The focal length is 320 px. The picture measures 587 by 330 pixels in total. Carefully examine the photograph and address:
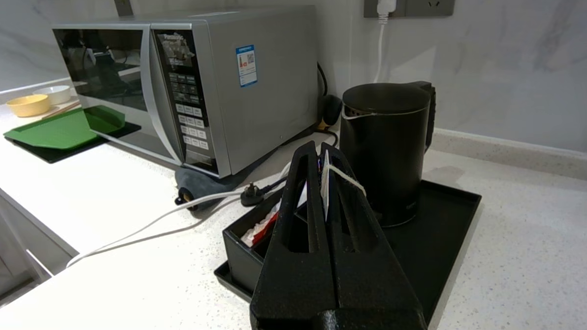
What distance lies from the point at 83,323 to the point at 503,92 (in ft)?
2.375

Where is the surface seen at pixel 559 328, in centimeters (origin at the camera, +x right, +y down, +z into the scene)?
(27.6, 17.0, 33.0)

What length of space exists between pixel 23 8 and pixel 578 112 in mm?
1669

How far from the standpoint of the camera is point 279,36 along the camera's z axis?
0.599m

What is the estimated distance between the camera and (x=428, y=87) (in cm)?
47.5

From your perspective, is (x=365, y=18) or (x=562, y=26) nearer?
(x=562, y=26)

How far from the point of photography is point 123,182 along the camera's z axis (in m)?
0.640

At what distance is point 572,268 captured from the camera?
39.3cm

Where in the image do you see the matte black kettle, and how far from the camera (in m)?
(386, 146), 0.417 m

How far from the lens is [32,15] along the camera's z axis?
1.198 metres

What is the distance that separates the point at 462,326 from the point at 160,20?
57.2 centimetres

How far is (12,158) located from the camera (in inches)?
30.36

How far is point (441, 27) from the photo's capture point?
0.585 meters

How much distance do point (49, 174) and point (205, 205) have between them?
41.5 centimetres

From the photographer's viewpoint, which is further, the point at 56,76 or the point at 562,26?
the point at 56,76

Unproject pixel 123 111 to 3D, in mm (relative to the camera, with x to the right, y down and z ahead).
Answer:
(-358, -112, 672)

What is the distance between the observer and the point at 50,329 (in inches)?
13.93

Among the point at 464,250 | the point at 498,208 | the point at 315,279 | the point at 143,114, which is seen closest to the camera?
the point at 315,279
